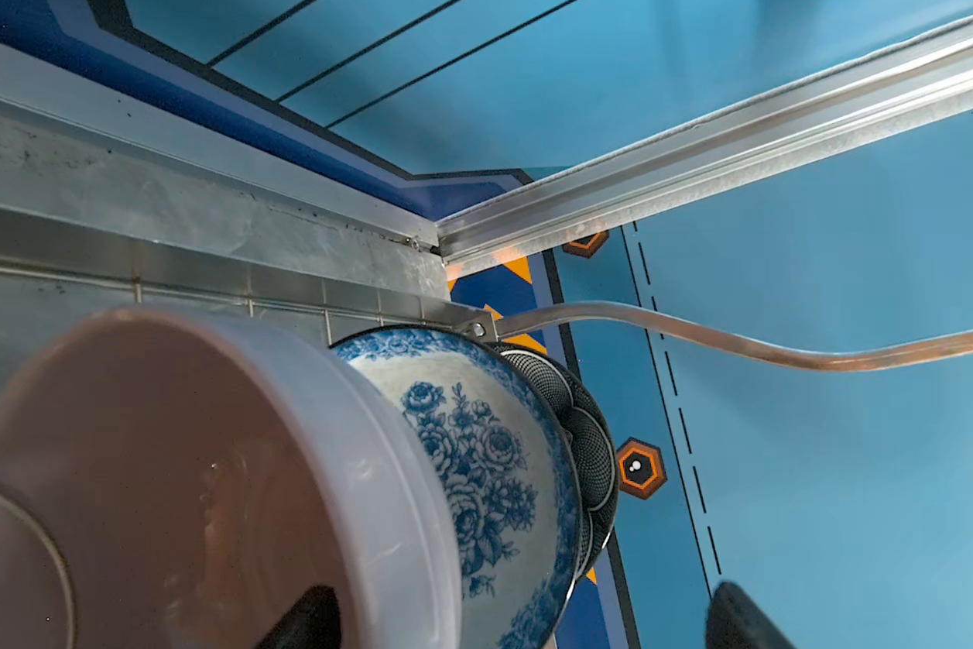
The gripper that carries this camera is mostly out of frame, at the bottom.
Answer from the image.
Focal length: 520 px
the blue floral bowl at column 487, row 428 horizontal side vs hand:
Left.
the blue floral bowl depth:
21.3 cm.
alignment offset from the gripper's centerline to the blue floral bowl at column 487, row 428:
1.7 cm to the left and 4.5 cm down.
